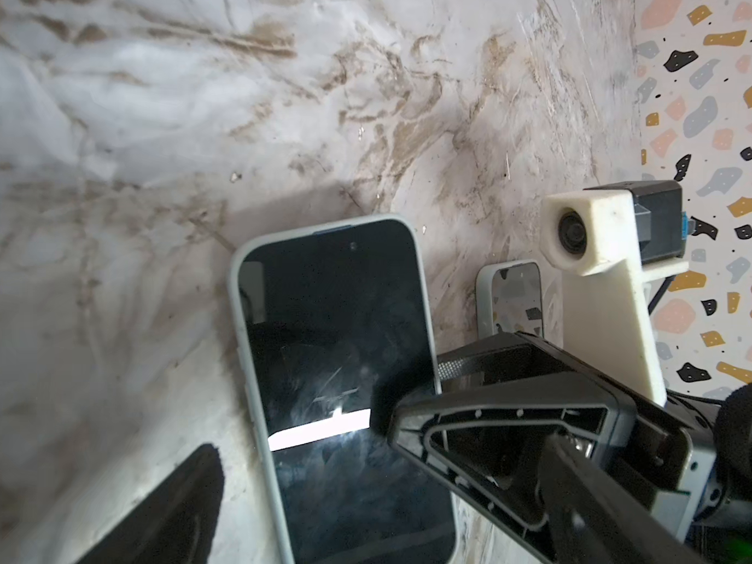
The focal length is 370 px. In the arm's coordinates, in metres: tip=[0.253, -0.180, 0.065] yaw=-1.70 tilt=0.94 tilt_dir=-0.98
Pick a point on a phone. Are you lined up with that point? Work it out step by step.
Phone: pixel (333, 341)
Spot straight below the gripper: (290, 419)
Offset right in the picture ≈ 0.013 m
Offset up in the picture ≈ 0.023 m
Picture right, in the arm's axes = (cos(yaw), sin(yaw)) = (cos(-1.70), sin(-1.70)) = (-0.129, -0.992)
Picture up, in the arm's axes = (-sin(yaw), cos(yaw)) = (0.992, -0.129)
Move = offset right * picture right + offset up * picture up = 0.013 * (-0.129, -0.992) + 0.023 * (0.992, -0.129) = (0.021, -0.016) m
New position = tip + move = (0.253, -0.180) + (0.021, -0.016) = (0.274, -0.196) m
Length of the move = sqrt(0.021^2 + (-0.016)^2) = 0.026 m
Lined up (within 0.02 m)? 0.026 >= 0.02, so no
